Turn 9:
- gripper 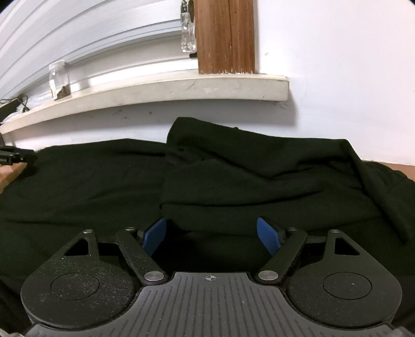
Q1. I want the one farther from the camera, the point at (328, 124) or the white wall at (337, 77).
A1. point at (328, 124)

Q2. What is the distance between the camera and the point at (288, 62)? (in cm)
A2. 20

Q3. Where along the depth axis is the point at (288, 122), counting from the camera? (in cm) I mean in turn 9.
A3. 24

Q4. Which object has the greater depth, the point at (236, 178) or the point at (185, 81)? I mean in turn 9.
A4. point at (185, 81)

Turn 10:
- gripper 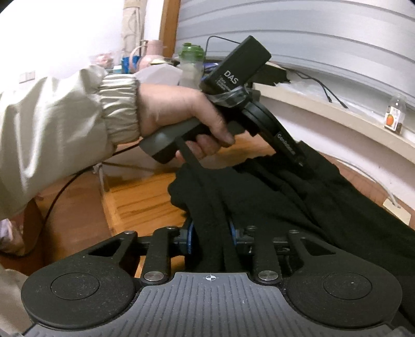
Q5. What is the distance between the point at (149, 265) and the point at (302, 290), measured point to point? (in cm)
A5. 5

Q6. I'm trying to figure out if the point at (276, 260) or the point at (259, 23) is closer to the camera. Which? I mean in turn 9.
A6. point at (276, 260)

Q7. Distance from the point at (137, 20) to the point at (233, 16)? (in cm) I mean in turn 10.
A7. 99

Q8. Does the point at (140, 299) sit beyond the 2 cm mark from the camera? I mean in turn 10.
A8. yes

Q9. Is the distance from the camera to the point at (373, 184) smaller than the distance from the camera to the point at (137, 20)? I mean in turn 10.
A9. yes

